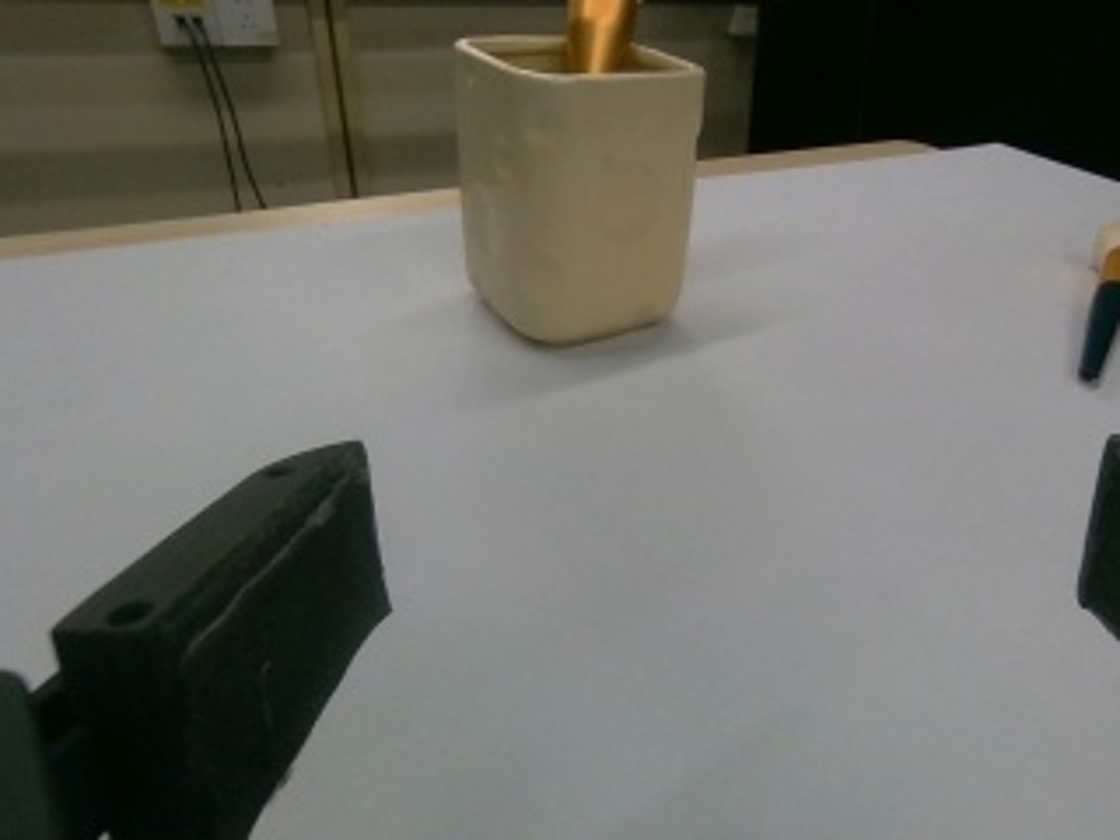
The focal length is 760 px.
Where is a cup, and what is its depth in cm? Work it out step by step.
Location: (579, 187)
Opposite edges: (579, 75), (579, 341)
Apparent size = 341 - 75 = 266 px
True size ≈ 10.3 cm
Depth = focal length · true size / apparent size = 760 · 10.3 / 266 = 29.4 cm
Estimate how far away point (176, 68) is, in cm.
118.6
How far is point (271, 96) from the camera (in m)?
1.291
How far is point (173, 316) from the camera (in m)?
0.322
